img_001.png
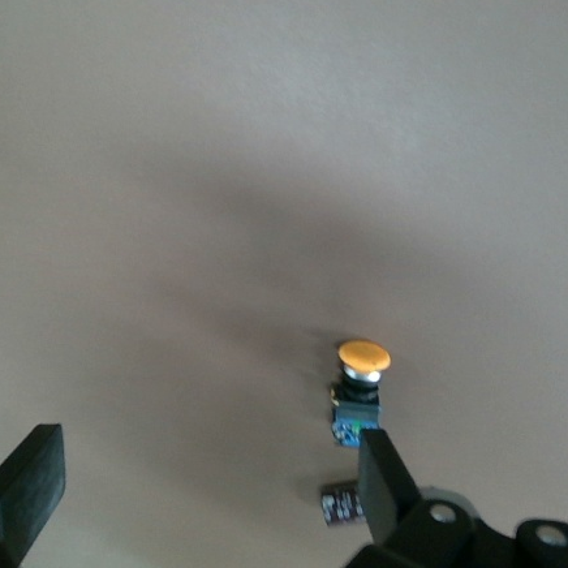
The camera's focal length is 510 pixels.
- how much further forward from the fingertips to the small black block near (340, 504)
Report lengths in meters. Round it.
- 0.24 m
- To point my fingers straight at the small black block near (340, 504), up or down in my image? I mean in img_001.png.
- down
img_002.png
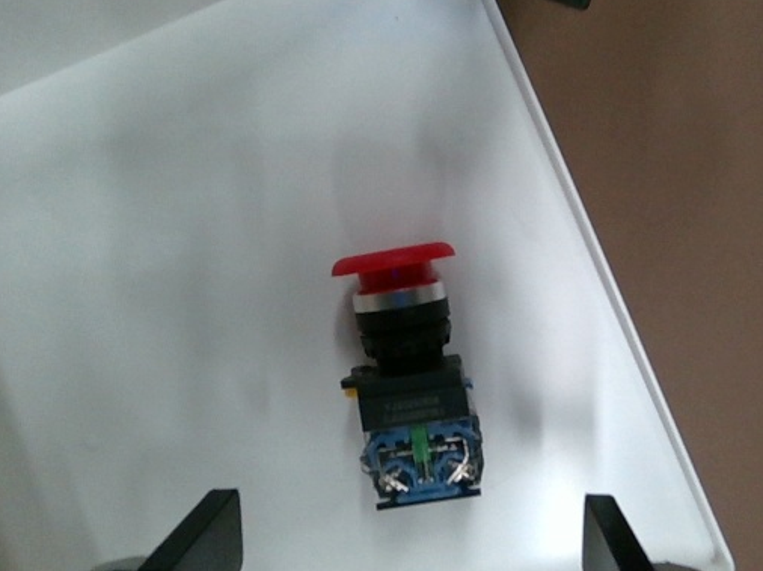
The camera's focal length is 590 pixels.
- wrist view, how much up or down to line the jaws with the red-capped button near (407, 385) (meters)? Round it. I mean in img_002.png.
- 0.03 m up
